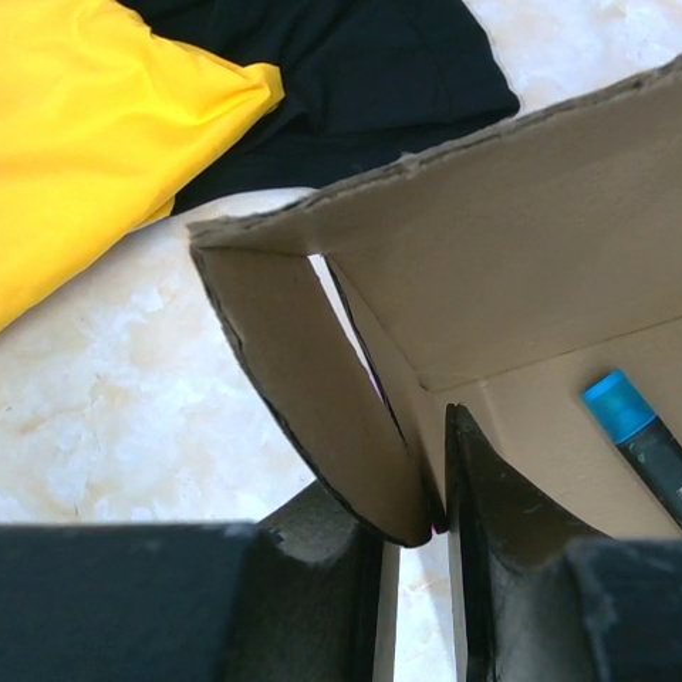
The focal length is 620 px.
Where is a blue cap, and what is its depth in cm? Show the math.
Pixel: (621, 411)
Opposite edges: (600, 382), (638, 433)
Size in pixels = √((638 − 600)² + (433 − 382)²) = 64 px
Actual size ≈ 3.3 cm
Distance = focal length × actual size ÷ size in pixels = 620 × 3.3 ÷ 64 = 32.0 cm
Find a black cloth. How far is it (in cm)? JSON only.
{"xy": [395, 84], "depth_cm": 37.6}
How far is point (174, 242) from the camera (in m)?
0.378
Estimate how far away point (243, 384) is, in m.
0.358
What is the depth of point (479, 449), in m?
0.112
